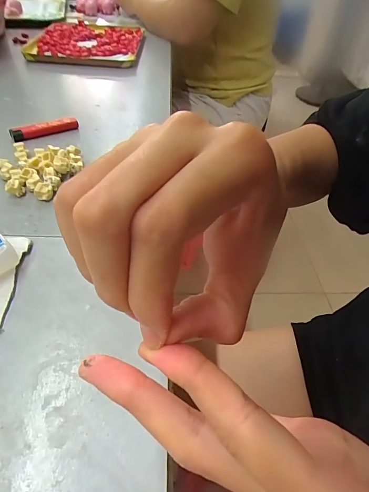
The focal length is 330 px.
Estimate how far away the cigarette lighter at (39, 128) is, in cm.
41.0
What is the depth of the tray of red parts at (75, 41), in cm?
68.1
